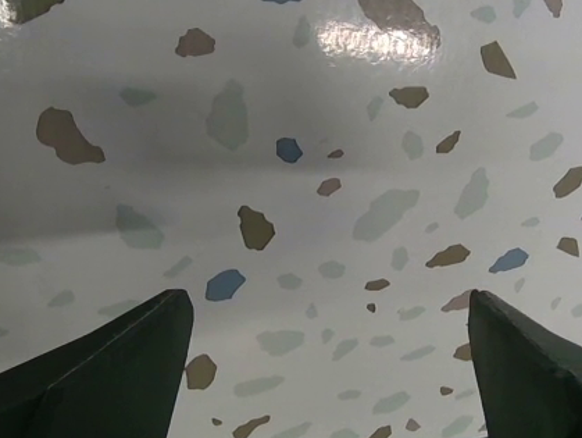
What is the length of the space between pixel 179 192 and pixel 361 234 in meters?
0.07

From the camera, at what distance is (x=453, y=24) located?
15.7cm

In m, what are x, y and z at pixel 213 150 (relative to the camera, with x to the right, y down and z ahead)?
(-0.023, -0.020, 0.165)

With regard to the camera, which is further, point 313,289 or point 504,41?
point 313,289

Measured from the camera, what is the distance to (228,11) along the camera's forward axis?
0.467 ft

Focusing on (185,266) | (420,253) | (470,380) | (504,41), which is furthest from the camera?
(470,380)

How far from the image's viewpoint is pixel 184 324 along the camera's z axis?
14.7cm

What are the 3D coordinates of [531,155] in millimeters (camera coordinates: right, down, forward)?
(90, -24, 193)

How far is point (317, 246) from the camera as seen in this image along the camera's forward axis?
0.20 metres

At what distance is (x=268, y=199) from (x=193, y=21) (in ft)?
0.20

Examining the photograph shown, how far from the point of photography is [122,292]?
188 mm

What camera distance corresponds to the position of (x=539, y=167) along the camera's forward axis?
19.8 centimetres

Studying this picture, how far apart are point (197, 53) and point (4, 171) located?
6.2cm

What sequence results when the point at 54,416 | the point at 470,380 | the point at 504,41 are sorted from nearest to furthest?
the point at 54,416
the point at 504,41
the point at 470,380

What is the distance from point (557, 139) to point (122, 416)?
169mm

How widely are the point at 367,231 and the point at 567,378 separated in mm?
118

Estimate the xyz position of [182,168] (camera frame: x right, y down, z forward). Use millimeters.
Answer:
(-32, -15, 166)

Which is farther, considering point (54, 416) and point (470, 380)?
point (470, 380)

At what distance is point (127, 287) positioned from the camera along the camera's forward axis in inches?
7.39

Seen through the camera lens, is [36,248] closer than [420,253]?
Yes

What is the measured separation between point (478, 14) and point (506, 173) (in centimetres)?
6.4

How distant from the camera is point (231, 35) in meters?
0.15

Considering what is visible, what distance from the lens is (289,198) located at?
0.593 feet
